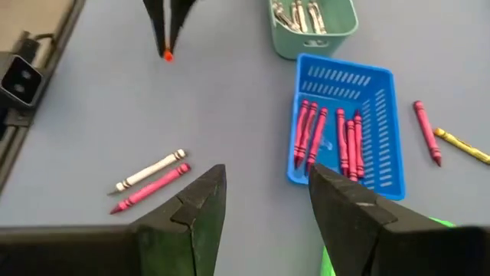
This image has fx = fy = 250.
If the pink crayon at pixel (x=178, y=172) were shoved sideways into the yellow crayon at pixel (x=482, y=156), which side of the pink crayon at pixel (x=178, y=172) would take the hit, right or left, as the camera sees it?
right
Which horizontal direction in the image must a gripper holding the pink crayon at pixel (x=178, y=172) go to deliver it to the yellow crayon at pixel (x=482, y=156), left or right?
right
